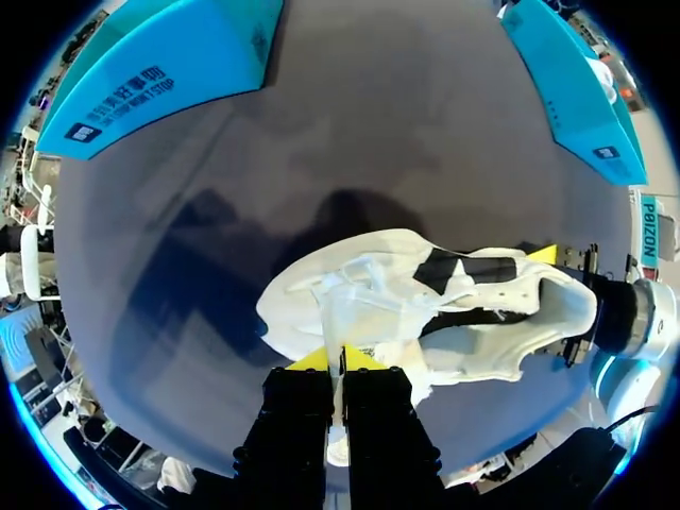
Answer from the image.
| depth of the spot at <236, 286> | 0.20m |
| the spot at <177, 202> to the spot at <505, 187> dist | 0.36m |
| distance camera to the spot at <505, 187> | 0.19m |
